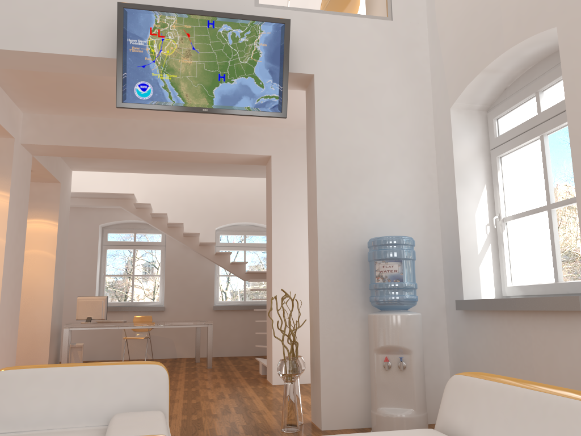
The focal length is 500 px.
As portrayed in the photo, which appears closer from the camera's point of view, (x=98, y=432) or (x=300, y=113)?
(x=98, y=432)

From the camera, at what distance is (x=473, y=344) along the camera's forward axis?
153 inches

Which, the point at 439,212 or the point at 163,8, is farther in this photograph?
the point at 439,212

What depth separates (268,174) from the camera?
7108mm

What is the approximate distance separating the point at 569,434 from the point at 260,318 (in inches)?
355

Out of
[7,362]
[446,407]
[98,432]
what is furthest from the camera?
[7,362]

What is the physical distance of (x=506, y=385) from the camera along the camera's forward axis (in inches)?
75.8

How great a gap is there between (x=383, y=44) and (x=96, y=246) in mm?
7403

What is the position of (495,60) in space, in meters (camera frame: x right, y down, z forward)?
(1.51, -1.16, 3.70)

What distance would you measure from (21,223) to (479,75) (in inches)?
219

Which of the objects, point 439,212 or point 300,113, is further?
point 300,113

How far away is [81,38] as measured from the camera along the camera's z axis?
4.13 m

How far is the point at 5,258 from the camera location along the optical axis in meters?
5.85

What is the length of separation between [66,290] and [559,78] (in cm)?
909

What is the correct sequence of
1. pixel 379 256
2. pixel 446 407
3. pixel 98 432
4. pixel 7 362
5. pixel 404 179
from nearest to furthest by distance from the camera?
1. pixel 446 407
2. pixel 98 432
3. pixel 379 256
4. pixel 404 179
5. pixel 7 362

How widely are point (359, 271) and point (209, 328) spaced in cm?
462

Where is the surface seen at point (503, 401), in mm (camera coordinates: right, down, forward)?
(803, 690, 1897)

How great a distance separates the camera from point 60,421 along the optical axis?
253 cm

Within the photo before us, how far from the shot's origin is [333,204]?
4.29 m

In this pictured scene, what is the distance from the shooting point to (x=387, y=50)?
15.3ft

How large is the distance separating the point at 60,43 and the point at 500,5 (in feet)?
11.2

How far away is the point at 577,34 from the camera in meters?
2.90

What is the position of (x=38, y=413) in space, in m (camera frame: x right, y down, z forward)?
(-1.27, 0.98, 2.53)
